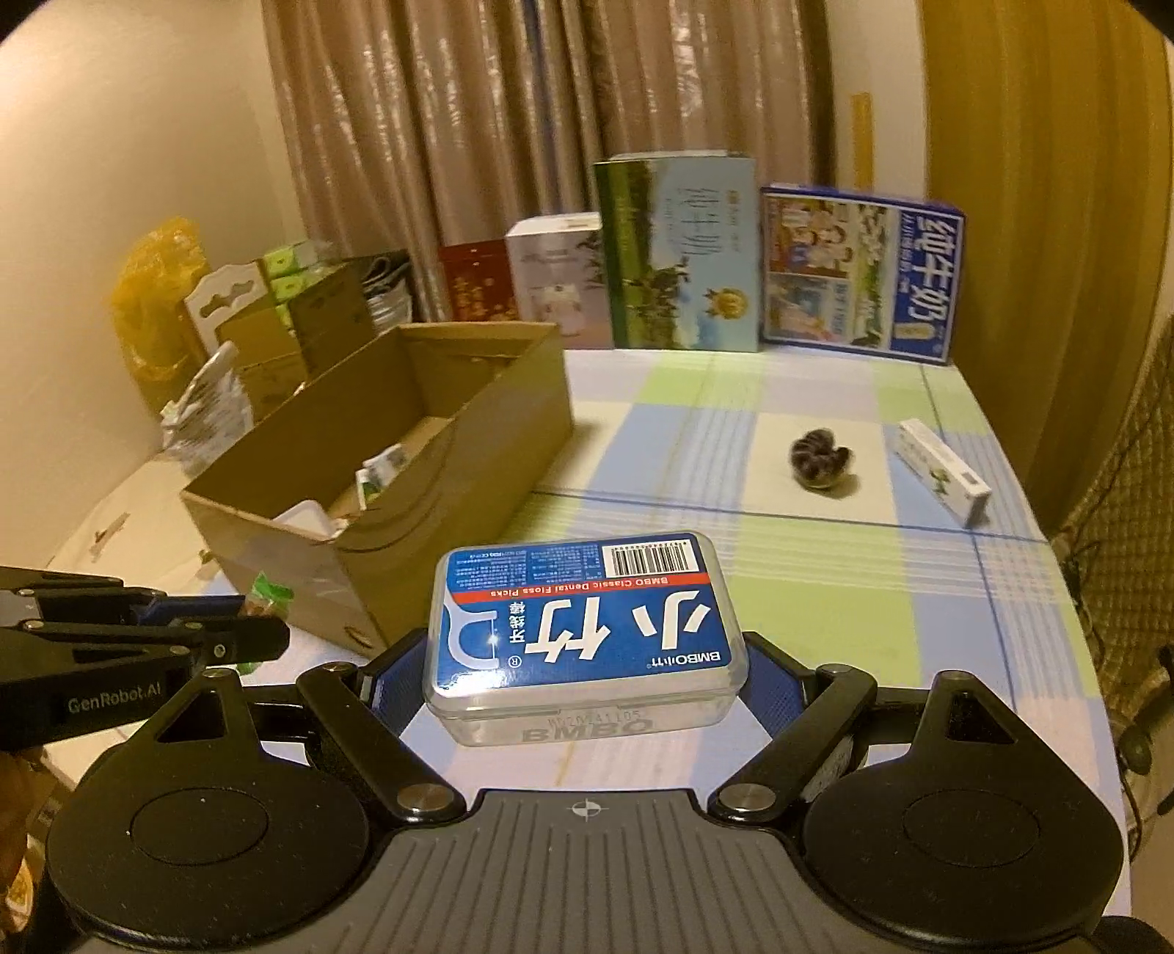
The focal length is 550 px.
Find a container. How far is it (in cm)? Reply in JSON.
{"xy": [609, 637], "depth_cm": 12.5}
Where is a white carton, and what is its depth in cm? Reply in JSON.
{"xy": [943, 472], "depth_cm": 43.4}
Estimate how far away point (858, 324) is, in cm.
67.1
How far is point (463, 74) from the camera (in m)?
1.28
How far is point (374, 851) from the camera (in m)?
0.05
